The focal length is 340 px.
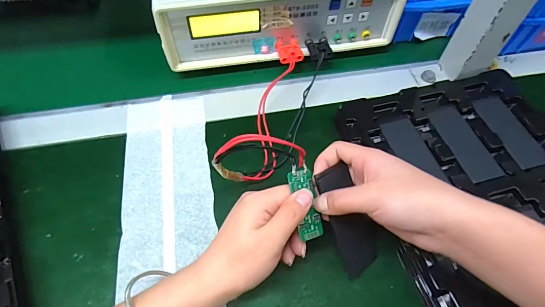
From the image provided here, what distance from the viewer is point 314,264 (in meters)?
0.305

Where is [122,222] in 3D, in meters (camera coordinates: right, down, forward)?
(-0.145, 0.067, 0.325)

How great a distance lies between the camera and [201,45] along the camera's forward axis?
0.401 metres

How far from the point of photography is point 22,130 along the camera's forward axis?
1.227 ft

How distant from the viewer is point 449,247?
23.9cm

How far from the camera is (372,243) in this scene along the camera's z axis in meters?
0.309

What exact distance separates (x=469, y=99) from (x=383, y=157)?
0.195m

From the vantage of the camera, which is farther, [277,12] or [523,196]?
[277,12]

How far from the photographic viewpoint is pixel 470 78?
1.342 ft

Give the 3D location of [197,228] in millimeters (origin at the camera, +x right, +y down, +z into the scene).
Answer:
(-72, 72, 324)

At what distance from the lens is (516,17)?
35.2 centimetres

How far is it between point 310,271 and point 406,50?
14.18 inches

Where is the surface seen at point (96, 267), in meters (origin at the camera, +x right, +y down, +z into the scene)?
(-0.157, 0.102, 0.300)

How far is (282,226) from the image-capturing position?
0.248m

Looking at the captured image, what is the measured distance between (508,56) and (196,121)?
0.429m

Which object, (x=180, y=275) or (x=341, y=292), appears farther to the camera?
(x=341, y=292)

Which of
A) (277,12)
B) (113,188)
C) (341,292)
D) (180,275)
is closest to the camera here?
(180,275)

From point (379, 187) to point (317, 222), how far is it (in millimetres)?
61

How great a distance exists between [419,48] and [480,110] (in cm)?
15.6

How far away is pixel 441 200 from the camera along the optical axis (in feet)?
0.750

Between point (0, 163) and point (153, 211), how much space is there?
168 mm

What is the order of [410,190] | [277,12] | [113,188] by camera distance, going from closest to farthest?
[410,190], [113,188], [277,12]

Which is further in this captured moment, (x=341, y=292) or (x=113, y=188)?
(x=113, y=188)
